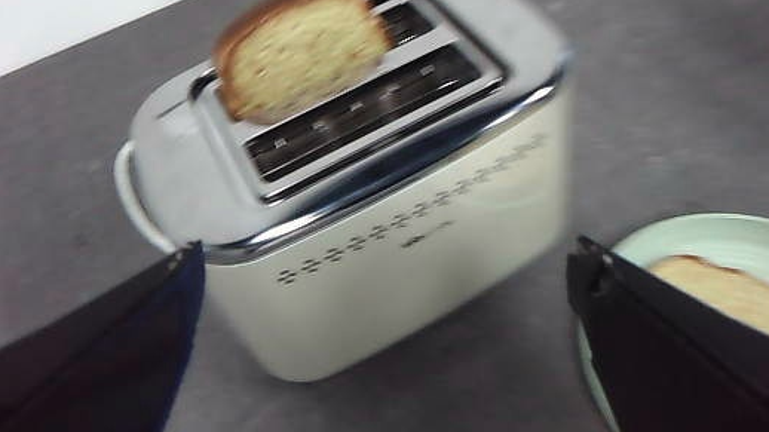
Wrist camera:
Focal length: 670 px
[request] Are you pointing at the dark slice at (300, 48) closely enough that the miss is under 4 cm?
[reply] no
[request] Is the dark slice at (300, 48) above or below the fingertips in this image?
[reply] The dark slice at (300, 48) appears above the fingertips in the image.
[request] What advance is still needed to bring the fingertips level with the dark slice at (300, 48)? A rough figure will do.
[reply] That'd be 0.27 m.
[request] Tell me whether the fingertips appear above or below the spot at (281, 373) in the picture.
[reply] The fingertips appear above the spot at (281, 373) in the picture.
